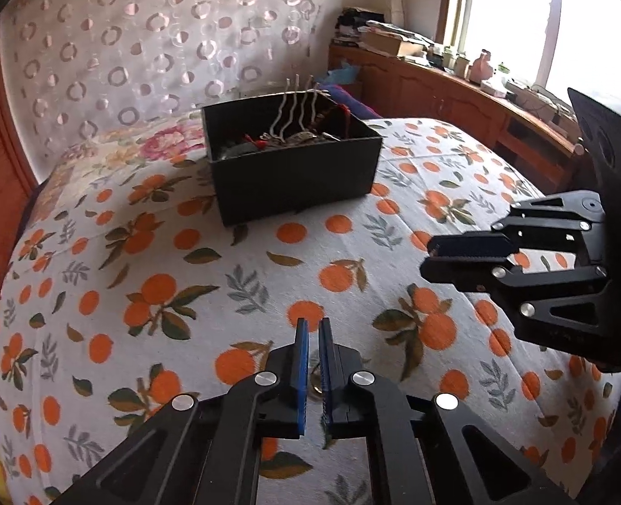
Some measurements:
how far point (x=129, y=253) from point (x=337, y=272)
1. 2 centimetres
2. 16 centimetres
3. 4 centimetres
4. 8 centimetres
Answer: 2.
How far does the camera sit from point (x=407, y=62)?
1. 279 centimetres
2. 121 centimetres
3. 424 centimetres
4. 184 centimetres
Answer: 2.
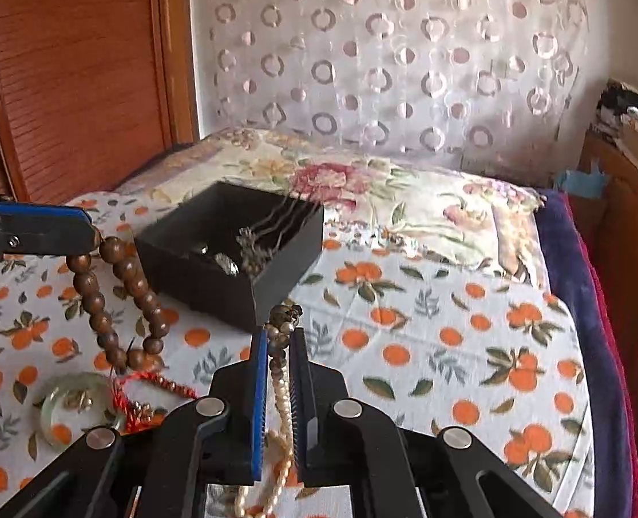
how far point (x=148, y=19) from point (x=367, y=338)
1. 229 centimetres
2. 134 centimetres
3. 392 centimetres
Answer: 2.
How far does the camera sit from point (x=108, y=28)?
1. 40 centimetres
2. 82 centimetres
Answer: 2.
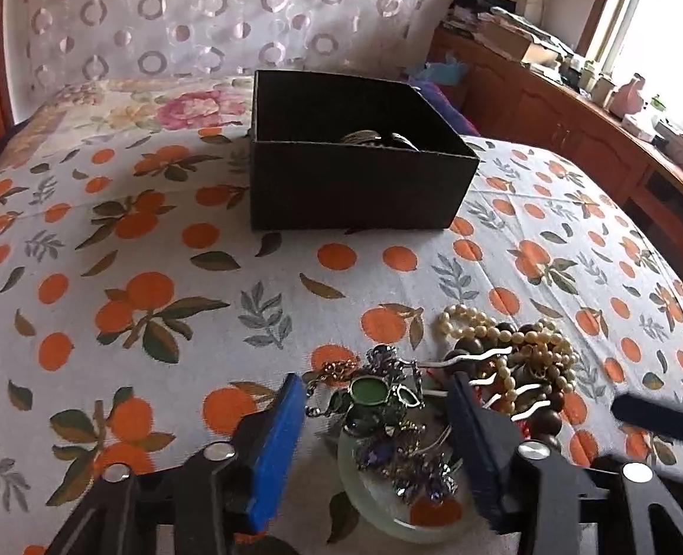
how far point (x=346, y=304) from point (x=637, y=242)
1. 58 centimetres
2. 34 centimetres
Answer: 2.
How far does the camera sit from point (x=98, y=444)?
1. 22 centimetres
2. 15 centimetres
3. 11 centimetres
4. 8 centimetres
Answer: 3.
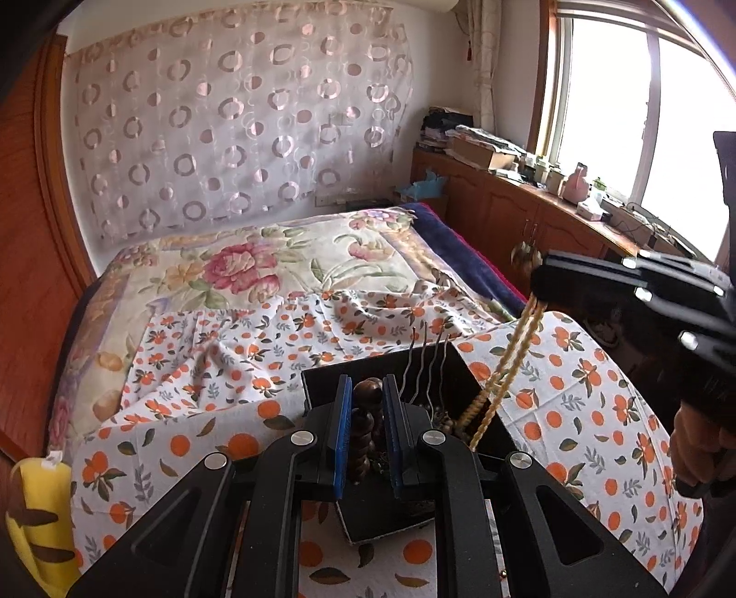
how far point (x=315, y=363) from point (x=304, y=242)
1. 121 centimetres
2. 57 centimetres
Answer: 2.
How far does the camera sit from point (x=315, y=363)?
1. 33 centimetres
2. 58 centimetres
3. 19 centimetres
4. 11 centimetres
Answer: 2.
